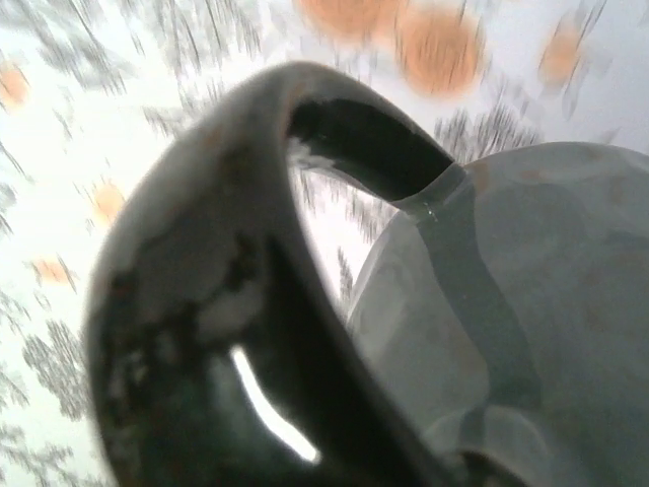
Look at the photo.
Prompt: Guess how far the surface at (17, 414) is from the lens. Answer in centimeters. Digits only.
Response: 22.6

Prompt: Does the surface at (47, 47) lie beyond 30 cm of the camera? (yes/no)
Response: no

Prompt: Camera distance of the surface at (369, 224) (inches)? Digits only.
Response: 6.9

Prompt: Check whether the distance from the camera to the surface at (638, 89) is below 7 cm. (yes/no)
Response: no

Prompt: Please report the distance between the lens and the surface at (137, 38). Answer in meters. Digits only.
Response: 0.169

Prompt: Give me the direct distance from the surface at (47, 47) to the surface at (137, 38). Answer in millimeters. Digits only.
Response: 37

